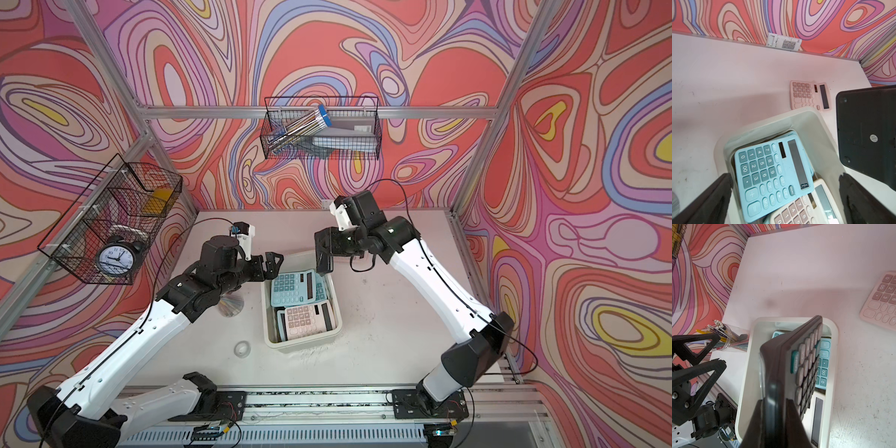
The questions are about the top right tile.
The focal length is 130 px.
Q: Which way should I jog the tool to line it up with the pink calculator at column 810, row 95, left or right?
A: right
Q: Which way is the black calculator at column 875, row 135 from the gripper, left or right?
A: right
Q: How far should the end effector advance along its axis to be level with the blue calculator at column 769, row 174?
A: around 9.8 centimetres
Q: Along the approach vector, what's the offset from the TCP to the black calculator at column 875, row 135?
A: around 6.1 centimetres
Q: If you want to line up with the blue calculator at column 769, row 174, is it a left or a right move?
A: left
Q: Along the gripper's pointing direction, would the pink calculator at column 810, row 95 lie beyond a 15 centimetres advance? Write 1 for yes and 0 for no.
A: 1
